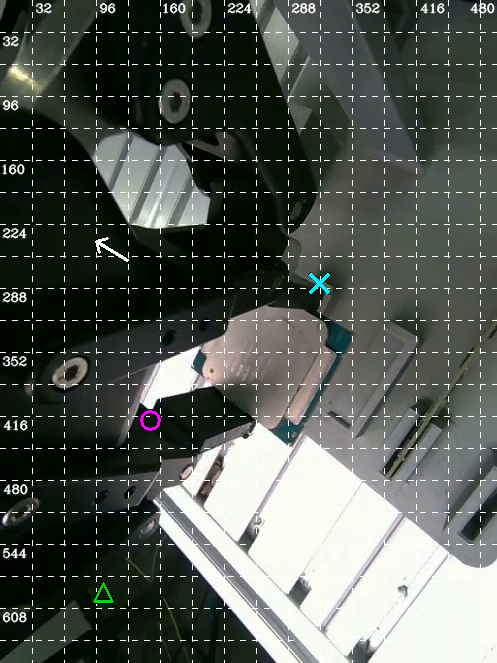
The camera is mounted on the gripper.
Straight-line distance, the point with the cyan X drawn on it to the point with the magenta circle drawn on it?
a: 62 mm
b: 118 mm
b

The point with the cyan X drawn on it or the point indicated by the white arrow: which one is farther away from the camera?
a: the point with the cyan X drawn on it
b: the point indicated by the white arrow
a

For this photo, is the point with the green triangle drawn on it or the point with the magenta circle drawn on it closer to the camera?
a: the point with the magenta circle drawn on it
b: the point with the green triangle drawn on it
a

